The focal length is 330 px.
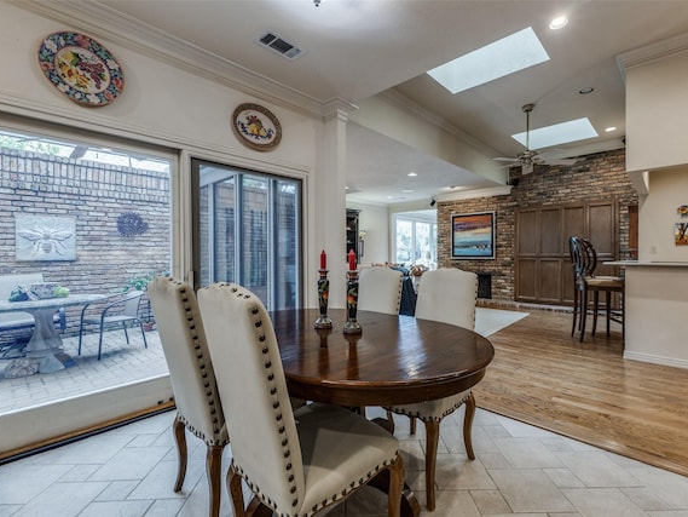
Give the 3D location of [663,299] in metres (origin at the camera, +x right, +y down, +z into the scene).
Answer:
(3.04, 0.39, 2.99)

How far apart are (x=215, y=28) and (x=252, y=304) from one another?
235 centimetres

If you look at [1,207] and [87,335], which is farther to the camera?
[87,335]

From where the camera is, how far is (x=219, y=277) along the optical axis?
2908 mm

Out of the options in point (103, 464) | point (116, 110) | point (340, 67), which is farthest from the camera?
point (340, 67)

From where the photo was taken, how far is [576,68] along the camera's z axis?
3.22 metres

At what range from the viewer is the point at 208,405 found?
132 cm

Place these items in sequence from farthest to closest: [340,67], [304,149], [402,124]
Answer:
1. [402,124]
2. [304,149]
3. [340,67]

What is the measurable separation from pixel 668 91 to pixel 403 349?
3.64m

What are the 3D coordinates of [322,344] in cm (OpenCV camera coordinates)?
(-9, 37, 144)

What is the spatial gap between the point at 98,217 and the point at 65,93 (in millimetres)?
766

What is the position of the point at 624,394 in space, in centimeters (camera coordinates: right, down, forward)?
(217, 105, 245)

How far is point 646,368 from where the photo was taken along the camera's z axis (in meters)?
2.92

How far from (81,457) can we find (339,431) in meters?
1.64

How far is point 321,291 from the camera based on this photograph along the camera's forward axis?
1.68 meters

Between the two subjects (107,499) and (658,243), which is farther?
(658,243)

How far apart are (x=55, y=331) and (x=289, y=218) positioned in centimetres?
198

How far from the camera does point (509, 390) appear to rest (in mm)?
2617

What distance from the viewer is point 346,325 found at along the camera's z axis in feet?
5.41

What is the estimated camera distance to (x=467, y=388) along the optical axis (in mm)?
1110

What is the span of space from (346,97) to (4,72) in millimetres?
2412

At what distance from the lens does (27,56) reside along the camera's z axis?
6.43 ft

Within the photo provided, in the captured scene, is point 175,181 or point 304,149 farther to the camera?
point 304,149
